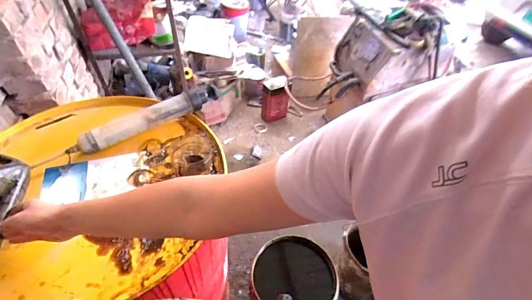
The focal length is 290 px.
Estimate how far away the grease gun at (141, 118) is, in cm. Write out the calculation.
Opposite edges: (66, 152), (217, 89)
Physical size: about 41.5 cm
Apparent size = sqrt((217 - 66)^2 + (152 - 89)^2) = 164 px
Distance = focal length * physical size / apparent size = 290 * 41.5 / 164 = 73.4 cm
